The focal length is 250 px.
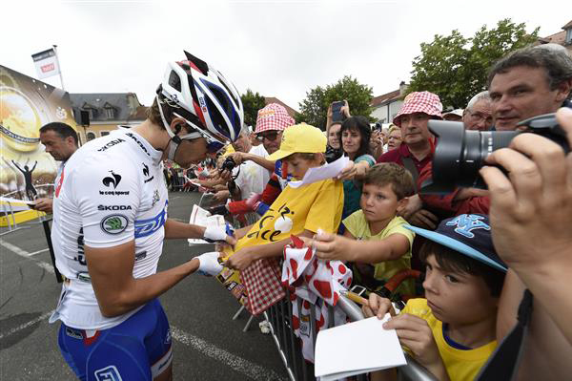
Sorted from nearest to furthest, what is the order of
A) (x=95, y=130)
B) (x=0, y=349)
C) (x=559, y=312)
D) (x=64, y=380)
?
(x=559, y=312)
(x=64, y=380)
(x=0, y=349)
(x=95, y=130)

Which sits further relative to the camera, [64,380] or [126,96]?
[126,96]

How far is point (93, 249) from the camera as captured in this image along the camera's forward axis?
1197mm

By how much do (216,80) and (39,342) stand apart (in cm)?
417

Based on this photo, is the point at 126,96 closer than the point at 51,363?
No

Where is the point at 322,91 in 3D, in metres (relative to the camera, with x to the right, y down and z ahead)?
(5.63, -15.20, 38.50)

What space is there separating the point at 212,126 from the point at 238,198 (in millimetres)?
2775

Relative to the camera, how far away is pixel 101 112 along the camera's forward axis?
45.6 meters

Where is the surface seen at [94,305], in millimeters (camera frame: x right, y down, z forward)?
(-1077, 645, 1415)

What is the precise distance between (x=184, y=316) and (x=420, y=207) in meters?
3.51

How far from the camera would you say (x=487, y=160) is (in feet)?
1.98

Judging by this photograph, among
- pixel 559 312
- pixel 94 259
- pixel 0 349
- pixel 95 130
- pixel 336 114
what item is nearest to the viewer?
pixel 559 312

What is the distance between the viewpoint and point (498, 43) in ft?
59.8

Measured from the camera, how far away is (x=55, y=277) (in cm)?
511

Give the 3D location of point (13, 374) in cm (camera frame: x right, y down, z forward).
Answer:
(-301, 203, 277)

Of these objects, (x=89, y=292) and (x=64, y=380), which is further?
(x=64, y=380)

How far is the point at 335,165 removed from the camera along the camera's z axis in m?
1.67

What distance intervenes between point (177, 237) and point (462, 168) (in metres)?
2.19

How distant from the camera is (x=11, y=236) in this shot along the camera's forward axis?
27.6 ft

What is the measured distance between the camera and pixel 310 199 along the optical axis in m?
1.89

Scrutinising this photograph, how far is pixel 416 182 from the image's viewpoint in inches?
99.8

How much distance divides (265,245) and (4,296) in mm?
5827

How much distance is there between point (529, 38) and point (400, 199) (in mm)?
24480
